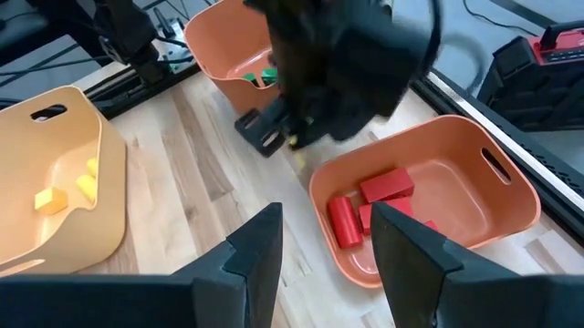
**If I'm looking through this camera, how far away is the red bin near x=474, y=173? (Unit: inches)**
around 14.0 in

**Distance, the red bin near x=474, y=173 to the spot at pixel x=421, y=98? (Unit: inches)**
around 6.0 in

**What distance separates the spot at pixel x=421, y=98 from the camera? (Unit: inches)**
around 17.8 in

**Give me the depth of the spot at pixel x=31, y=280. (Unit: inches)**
around 1.4 in

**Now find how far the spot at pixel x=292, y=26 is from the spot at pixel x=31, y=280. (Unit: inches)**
around 8.6 in

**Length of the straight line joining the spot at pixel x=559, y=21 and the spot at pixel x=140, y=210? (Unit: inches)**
around 83.4 in

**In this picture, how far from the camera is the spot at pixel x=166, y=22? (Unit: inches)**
around 26.3 in

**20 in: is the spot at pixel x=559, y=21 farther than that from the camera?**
yep

